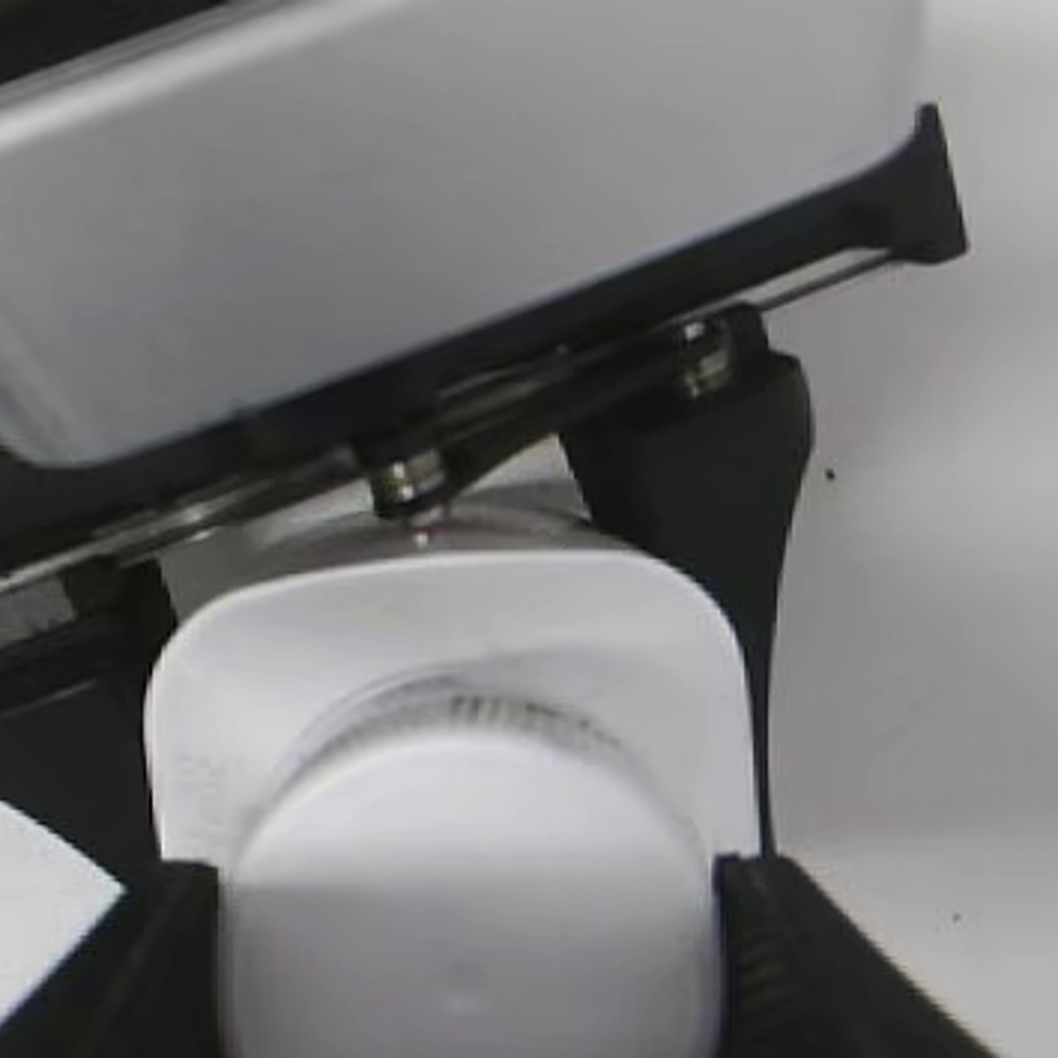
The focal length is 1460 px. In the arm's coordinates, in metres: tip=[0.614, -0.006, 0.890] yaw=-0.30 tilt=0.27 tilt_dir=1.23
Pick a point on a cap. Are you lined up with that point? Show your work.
Cap: at (455, 1002)
Where the gripper would land: (470, 968)
Offset right in the picture ≈ -0.002 m
Offset up in the picture ≈ 0.003 m
Picture right, in the arm's axes = (cos(yaw), sin(yaw)) = (cos(-0.30), sin(-0.30)) = (0.955, -0.296)
Picture up, in the arm's axes = (-sin(yaw), cos(yaw)) = (0.296, 0.955)
Move = offset right × picture right + offset up × picture up = -0.002 × (0.955, -0.296) + 0.003 × (0.296, 0.955) = (-0.001, 0.003) m
Target = tip + move = (0.614, -0.006) + (-0.001, 0.003) = (0.613, -0.003) m
Length of the move = √((-0.001)² + 0.003²) = 0.003 m
Lined up (within 0.02 m)? 0.003 < 0.02, so yes
